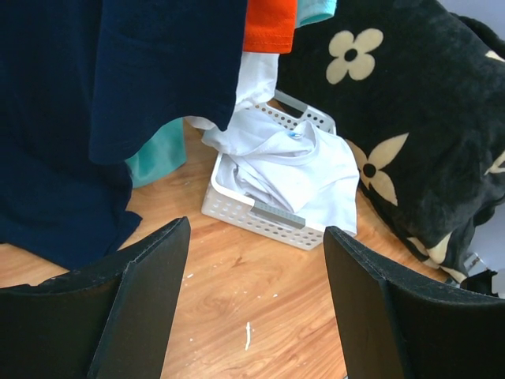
fingertips to the basket at (x=226, y=205) - 28.5 cm
remaining stroke from the jaw tips to the teal cloth at (x=162, y=154) - 27.1 cm
gripper lateral delta to the teal cloth at (x=162, y=154) - 15.5 cm to the left
